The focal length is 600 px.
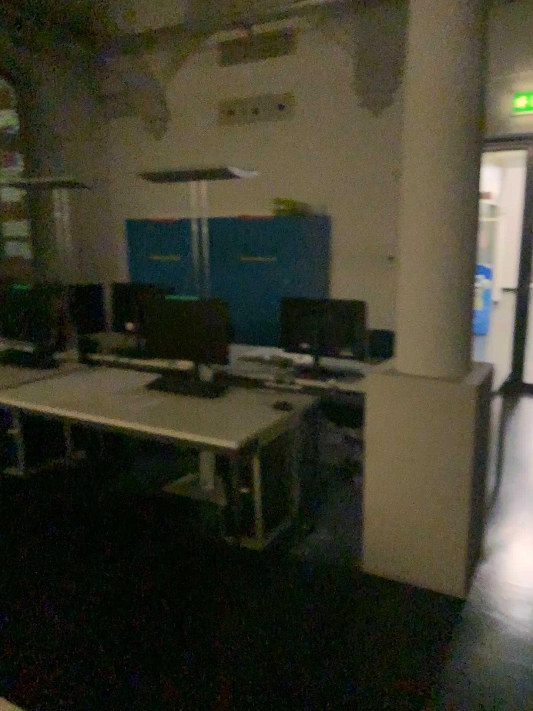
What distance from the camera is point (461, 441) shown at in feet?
8.17

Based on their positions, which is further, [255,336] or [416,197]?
[255,336]

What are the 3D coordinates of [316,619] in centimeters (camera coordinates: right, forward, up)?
(21, 245, -111)

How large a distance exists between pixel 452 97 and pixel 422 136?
0.18 m

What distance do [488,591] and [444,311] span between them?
1248 millimetres

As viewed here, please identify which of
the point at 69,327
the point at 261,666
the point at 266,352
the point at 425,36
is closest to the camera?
the point at 261,666

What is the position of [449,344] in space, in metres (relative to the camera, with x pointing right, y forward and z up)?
(0.78, 2.53, 0.01)

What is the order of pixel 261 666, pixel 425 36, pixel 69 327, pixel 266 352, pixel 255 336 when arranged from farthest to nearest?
pixel 255 336 → pixel 69 327 → pixel 266 352 → pixel 425 36 → pixel 261 666

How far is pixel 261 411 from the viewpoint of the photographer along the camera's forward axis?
290 centimetres

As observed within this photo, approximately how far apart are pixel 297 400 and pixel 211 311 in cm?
69

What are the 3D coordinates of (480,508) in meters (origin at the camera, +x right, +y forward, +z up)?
(1.17, 3.26, -0.88)

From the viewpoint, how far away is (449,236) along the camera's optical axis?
97.0 inches

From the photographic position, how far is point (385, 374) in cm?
263

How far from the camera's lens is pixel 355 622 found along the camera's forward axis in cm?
243

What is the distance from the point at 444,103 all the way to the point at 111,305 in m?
2.70

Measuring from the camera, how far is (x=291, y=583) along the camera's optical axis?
8.88 ft

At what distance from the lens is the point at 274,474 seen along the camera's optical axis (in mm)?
2965

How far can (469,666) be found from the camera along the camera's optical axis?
2164mm

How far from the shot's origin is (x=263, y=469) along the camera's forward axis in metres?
2.96

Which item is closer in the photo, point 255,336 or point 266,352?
point 266,352

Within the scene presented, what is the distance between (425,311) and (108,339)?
2399 millimetres

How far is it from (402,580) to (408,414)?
0.78 meters

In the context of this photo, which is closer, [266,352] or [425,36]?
[425,36]
